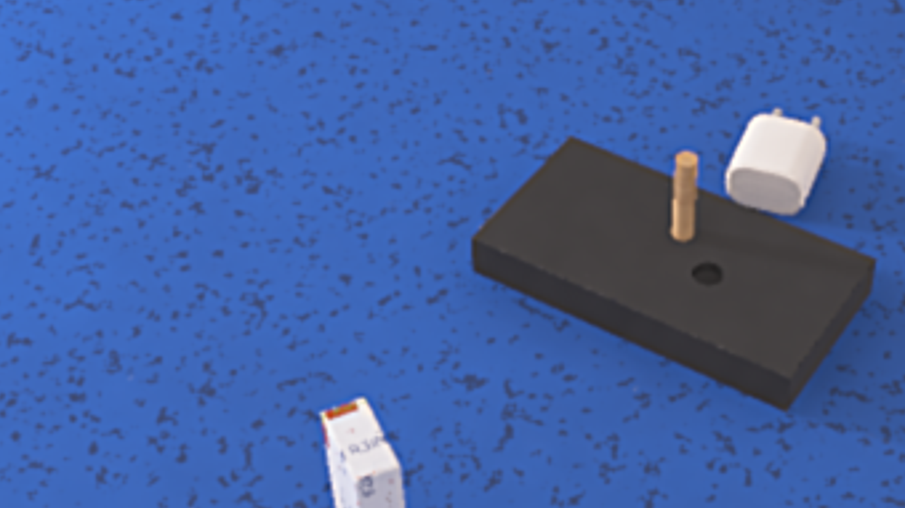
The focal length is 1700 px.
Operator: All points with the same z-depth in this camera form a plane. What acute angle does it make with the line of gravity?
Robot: 44°
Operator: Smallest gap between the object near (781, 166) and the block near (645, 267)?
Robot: 0.7 inches
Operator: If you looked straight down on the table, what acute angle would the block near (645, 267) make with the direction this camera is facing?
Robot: 52°
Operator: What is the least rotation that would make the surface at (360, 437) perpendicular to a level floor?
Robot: 90°
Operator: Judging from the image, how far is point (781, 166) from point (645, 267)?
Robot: 3.4 inches
